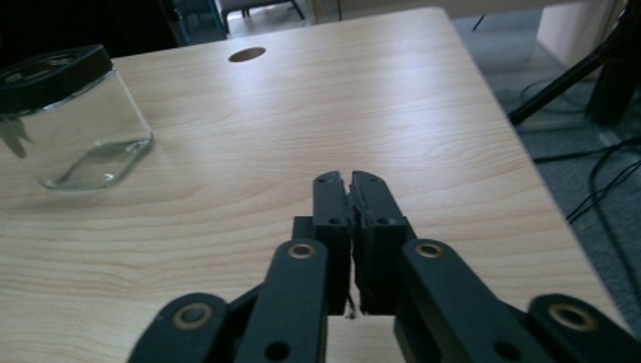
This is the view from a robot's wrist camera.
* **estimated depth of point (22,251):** 8 in
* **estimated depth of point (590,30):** 57 in
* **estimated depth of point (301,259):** 3 in
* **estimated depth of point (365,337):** 5 in
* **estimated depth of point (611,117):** 49 in
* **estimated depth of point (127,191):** 9 in
